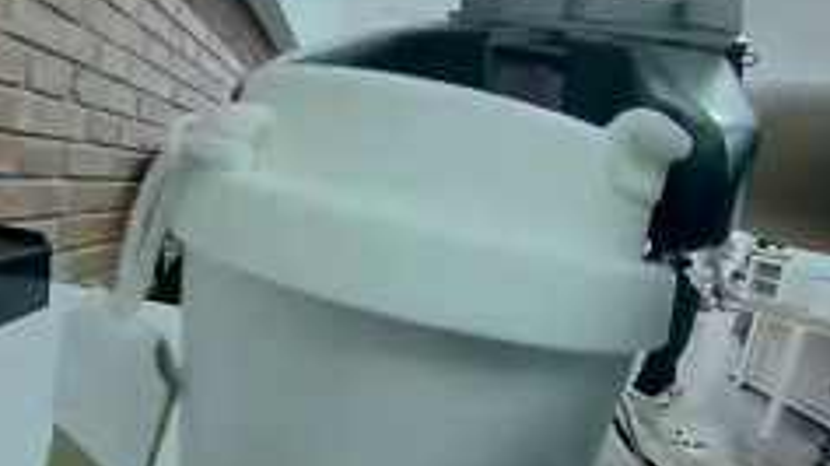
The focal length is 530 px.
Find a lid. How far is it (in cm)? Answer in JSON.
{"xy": [411, 201], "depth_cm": 5.5}
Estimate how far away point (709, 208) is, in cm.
7.2
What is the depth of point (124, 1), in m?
0.805
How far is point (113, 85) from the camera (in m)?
0.846
